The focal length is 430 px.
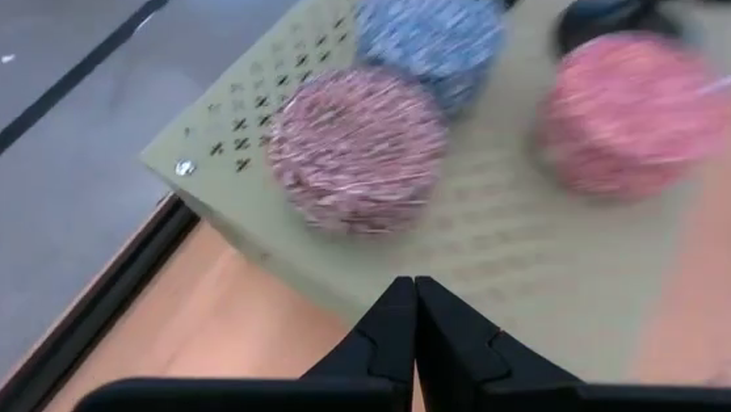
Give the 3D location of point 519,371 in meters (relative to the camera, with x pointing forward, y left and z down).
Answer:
(0.059, -0.022, 0.024)

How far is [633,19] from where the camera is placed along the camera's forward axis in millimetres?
195

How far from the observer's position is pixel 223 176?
7.34 inches

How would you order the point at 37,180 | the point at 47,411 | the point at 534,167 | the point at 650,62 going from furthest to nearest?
1. the point at 37,180
2. the point at 47,411
3. the point at 534,167
4. the point at 650,62

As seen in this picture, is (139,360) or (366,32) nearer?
(366,32)

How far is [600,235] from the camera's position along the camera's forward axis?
16.9cm

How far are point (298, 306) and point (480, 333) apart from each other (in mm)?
239

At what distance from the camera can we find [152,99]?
150.8cm

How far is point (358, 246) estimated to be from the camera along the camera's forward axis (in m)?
0.17

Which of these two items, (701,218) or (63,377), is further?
(701,218)

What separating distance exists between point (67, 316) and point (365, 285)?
23.3 cm

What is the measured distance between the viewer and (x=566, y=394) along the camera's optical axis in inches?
1.42

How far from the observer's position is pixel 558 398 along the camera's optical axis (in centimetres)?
3.7

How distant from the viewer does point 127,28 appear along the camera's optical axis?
65.57 inches

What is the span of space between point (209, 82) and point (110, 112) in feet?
1.15

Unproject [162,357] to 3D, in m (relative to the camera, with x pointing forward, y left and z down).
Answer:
(0.282, 0.137, 0.102)

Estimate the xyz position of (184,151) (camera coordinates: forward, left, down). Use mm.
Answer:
(193, 81, -24)

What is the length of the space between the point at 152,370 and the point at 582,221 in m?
0.27

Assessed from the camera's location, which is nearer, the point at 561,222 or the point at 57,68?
the point at 561,222

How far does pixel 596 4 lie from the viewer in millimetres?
213

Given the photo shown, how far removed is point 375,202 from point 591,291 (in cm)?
9.2

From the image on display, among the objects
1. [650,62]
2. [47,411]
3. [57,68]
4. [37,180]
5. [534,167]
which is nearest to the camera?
[650,62]

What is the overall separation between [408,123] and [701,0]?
0.673 feet
